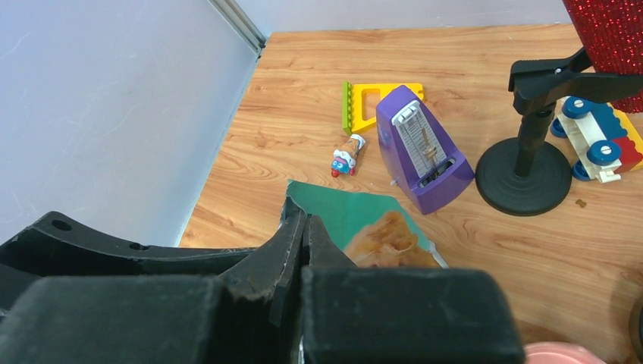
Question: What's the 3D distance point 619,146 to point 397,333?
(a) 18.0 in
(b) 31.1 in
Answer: (a) 18.0 in

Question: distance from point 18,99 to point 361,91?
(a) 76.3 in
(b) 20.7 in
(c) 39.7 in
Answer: (b) 20.7 in

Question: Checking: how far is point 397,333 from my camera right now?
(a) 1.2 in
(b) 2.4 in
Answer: (a) 1.2 in

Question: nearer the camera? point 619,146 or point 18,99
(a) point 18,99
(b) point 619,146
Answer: (b) point 619,146

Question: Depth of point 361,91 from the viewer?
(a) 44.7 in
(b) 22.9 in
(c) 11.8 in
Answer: (b) 22.9 in

